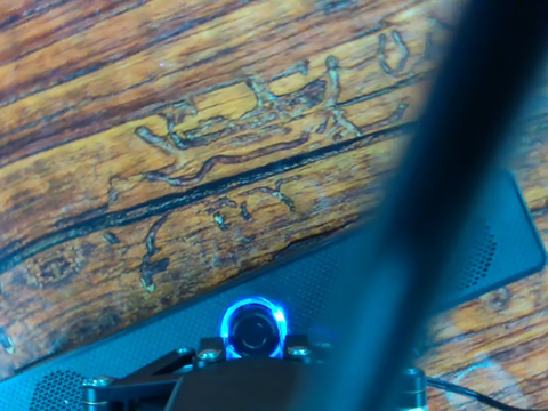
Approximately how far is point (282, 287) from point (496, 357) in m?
0.156

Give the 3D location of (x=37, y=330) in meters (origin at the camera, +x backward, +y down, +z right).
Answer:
(-0.344, 0.084, -0.160)

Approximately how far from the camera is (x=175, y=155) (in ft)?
1.089

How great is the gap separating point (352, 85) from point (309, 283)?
0.129 meters

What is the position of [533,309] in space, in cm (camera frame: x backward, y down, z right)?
(-33.4, 6.7, 16.5)

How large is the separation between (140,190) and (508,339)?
0.256 metres

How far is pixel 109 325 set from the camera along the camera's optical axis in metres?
0.342

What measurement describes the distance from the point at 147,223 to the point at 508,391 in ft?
0.849

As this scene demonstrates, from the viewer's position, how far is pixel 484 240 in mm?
277

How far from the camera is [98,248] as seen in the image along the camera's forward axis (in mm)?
338

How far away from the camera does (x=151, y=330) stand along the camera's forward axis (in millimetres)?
284

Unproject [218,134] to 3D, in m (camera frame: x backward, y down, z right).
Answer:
(-0.330, -0.046, -0.036)

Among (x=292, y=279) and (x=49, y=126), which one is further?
(x=49, y=126)

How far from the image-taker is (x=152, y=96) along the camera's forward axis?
1.079 ft

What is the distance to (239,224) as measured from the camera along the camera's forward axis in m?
0.334

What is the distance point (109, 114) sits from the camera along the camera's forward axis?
0.330 metres

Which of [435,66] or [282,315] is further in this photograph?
[435,66]

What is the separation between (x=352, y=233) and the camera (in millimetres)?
328

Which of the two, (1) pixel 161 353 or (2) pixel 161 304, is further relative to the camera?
(2) pixel 161 304

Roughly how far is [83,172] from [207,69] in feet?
0.344

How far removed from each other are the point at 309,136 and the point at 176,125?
0.282ft
